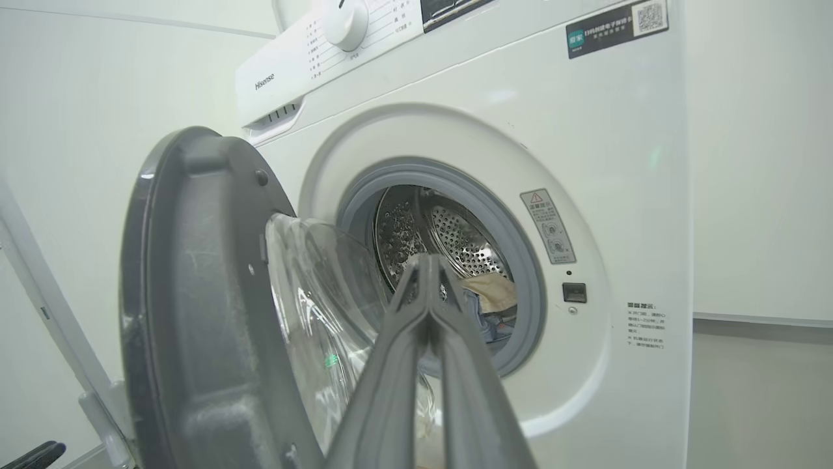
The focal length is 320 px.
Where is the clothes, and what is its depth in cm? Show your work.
Location: (489, 305)
Edge pixels: (485, 273), (493, 312)
Size in the image = √((493 - 485)² + (312 - 273)²) = 40 px
True size ≈ 6.3 cm
Distance from the camera = focal length · true size / size in the image = 320 · 6.3 / 40 = 50.4 cm
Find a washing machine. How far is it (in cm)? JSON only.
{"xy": [624, 163], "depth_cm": 23.0}
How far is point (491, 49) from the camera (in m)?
0.257
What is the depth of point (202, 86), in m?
0.967
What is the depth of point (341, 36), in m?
0.320
